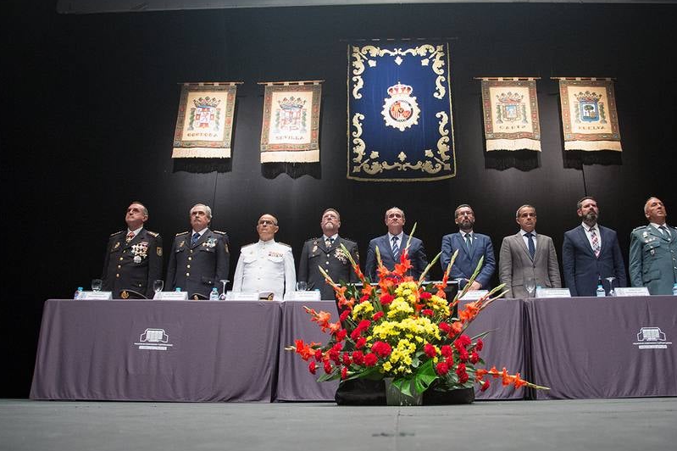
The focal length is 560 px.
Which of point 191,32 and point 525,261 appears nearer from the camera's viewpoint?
point 525,261

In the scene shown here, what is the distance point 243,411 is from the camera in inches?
71.8

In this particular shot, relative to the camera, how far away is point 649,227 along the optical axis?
385 centimetres

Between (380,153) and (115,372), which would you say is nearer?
(115,372)

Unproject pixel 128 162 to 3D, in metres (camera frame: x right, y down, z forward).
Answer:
(-1.91, -0.58, 5.43)

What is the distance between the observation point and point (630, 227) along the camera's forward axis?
481cm

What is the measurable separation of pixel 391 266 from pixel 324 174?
132 centimetres

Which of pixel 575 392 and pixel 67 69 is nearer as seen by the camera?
pixel 575 392

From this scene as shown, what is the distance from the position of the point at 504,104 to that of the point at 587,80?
83 cm

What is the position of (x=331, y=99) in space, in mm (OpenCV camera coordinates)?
(-48, -1209, 5425)

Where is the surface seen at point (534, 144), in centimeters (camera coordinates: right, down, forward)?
(181, -75, 500)

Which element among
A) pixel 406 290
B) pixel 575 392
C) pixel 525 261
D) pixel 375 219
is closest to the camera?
pixel 406 290

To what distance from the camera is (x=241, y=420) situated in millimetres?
1386

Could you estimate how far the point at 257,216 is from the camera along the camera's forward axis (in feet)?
17.3

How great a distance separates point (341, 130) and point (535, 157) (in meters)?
1.83

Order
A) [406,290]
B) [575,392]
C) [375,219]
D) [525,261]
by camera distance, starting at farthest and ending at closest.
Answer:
1. [375,219]
2. [525,261]
3. [575,392]
4. [406,290]

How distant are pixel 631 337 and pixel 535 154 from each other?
8.03 ft

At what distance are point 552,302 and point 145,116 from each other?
13.6ft

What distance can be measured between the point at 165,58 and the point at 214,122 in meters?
0.89

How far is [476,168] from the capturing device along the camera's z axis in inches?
200

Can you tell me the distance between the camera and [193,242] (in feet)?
14.6

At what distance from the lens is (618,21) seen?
5260mm

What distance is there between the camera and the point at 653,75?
5.09 m
